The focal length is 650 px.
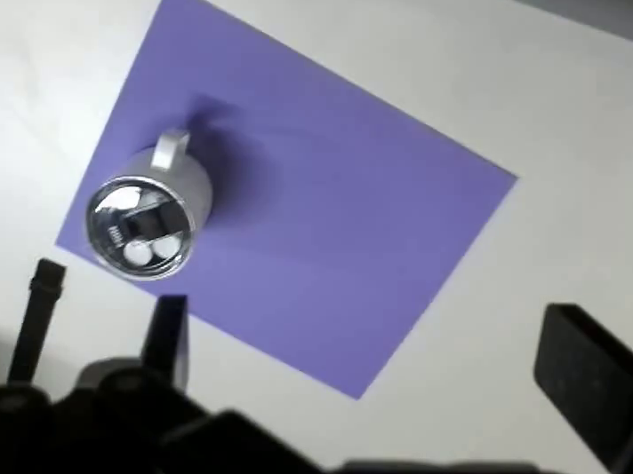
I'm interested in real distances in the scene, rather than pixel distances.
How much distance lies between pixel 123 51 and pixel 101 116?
0.058 meters

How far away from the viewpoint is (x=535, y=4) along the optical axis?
20.37 inches

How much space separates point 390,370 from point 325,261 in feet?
0.427

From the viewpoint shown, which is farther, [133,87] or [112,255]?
[133,87]

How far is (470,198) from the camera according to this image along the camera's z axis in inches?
22.50

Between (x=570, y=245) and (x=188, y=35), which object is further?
(x=570, y=245)

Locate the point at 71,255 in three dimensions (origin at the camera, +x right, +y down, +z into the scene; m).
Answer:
(-0.230, 0.017, 0.592)

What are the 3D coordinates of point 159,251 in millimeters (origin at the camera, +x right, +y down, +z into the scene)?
(-121, 11, 492)

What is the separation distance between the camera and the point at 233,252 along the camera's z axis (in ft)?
1.934

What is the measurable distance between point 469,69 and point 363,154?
0.346 ft

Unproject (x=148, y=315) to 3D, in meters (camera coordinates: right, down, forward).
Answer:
(-0.163, 0.076, 0.614)

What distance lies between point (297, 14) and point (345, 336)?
292 mm

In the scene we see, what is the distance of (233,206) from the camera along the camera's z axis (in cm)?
57.4

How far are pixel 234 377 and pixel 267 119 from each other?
10.22 inches

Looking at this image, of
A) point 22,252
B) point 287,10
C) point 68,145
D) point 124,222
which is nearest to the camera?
point 124,222

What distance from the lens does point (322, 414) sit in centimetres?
65.5

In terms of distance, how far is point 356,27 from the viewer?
1.707 feet

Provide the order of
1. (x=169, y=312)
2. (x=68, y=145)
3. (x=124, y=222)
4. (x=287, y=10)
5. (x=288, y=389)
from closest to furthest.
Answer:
(x=169, y=312)
(x=124, y=222)
(x=287, y=10)
(x=68, y=145)
(x=288, y=389)

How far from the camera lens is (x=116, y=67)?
528mm

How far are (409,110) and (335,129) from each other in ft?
0.200

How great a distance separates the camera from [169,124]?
0.547 m

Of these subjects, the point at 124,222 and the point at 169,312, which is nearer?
the point at 169,312

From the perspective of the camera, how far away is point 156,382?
0.113 m
